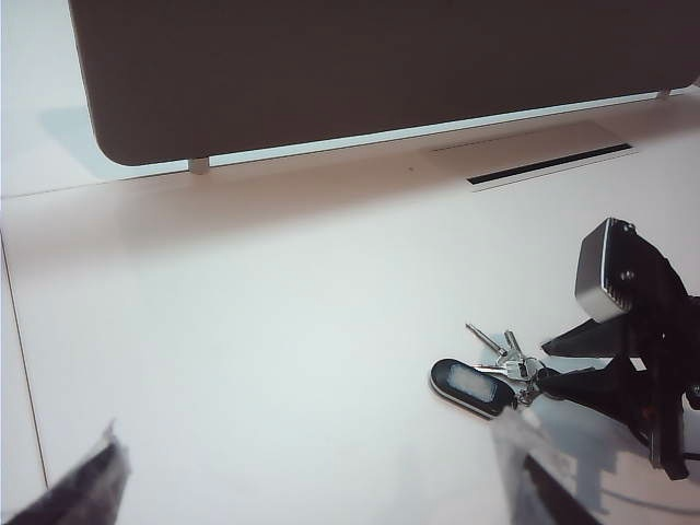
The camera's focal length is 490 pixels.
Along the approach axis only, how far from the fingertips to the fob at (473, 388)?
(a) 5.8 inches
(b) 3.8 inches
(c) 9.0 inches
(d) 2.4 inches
(c)
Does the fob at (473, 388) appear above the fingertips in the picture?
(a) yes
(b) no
(a)
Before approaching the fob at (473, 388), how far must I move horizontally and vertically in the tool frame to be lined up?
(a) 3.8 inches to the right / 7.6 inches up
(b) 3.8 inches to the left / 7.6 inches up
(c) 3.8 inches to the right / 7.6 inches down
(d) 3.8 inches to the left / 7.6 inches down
(c)
